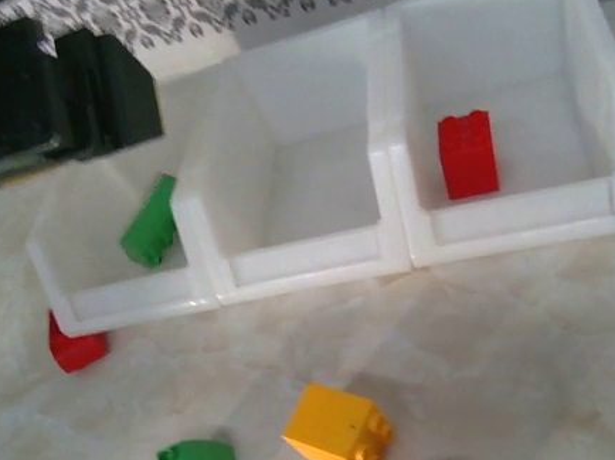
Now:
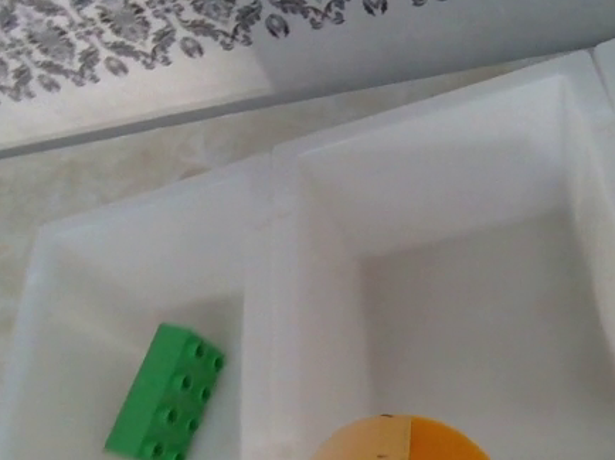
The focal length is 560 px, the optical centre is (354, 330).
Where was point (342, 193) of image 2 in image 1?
[259, 90]
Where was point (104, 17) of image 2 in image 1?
[141, 7]
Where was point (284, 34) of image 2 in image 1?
[253, 23]
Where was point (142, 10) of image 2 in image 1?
[166, 3]
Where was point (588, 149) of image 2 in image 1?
[371, 52]
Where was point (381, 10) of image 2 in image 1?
[311, 8]
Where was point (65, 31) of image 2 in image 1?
[117, 16]
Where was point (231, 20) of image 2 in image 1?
[220, 12]
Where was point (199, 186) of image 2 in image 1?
[180, 81]
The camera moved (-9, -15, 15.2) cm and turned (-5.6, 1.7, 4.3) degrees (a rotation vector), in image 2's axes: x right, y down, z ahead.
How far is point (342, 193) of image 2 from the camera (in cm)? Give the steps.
In image 1: (259, 90)
Lens distortion: small
With the camera's turn undone = (259, 90) rotated by (5.6, -1.7, -4.3) degrees = (216, 30)
Parallax in y = 30 - 193 = -163 px
Pixels from centre = 30 - 330 = -300 px
Depth = (focal length × move down - pixels from centre × move ahead) / parallax = (560 × (-15) - (-300) × 15.2) / (-163) = (-8400 - (-4560)) / (-163) = -3840 / (-163) = 23.6 cm
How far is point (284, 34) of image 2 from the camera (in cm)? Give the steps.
In image 1: (253, 23)
Lens distortion: small
With the camera's turn undone = (253, 23) rotated by (5.6, -1.7, -4.3) degrees = (202, -45)
Parallax in x = 202 - 284 = -82 px
Pixels from centre = 202 - 354 = -152 px
Depth = (focal length × move right - pixels from centre × move ahead) / parallax = (560 × (-9) - (-152) × 15.2) / (-82) = (-5040 - (-2310.4)) / (-82) = -2729.6 / (-82) = 33.3 cm
